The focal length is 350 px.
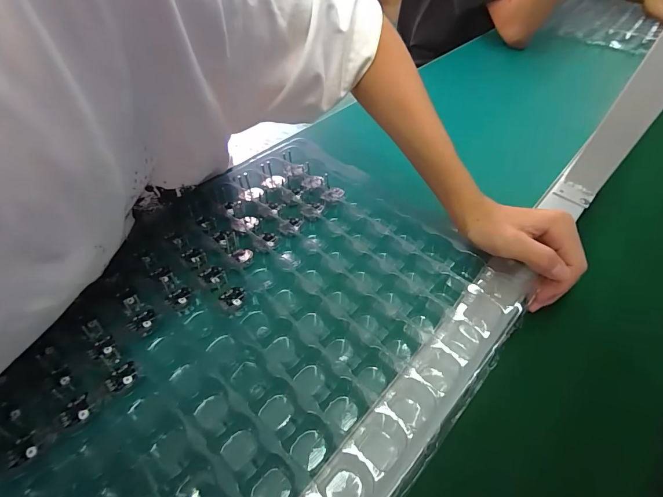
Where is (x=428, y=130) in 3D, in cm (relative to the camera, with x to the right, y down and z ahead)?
(8.7, -10.6, 31.0)

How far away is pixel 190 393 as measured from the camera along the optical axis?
0.244 metres

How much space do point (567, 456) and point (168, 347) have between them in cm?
67.1

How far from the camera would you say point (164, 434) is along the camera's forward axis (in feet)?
0.744

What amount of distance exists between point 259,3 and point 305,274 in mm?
203

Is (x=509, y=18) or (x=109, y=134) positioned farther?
(x=509, y=18)

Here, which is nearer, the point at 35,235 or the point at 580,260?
the point at 35,235

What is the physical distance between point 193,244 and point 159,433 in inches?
6.49

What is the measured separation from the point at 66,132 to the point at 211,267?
6.97 inches

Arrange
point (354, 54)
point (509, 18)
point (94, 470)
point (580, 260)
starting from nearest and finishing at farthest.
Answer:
point (94, 470) < point (580, 260) < point (354, 54) < point (509, 18)

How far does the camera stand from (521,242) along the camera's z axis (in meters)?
0.269

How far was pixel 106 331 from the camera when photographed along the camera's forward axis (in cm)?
26.9

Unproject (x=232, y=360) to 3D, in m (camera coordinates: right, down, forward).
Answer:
(-0.075, 0.084, 0.261)

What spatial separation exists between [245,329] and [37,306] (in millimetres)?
131

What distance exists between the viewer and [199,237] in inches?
13.24

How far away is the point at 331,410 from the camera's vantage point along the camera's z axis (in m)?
0.239

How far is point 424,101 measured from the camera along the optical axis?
30.9cm

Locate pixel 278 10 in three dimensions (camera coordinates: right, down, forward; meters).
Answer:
(-0.036, -0.162, 0.235)

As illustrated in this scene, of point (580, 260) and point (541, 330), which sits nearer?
point (580, 260)

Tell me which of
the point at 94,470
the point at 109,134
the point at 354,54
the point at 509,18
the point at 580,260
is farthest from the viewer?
the point at 509,18

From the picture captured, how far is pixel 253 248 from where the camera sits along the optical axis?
33.2 cm

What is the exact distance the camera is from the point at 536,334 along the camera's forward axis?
0.734 metres

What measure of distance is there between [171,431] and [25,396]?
0.107 meters
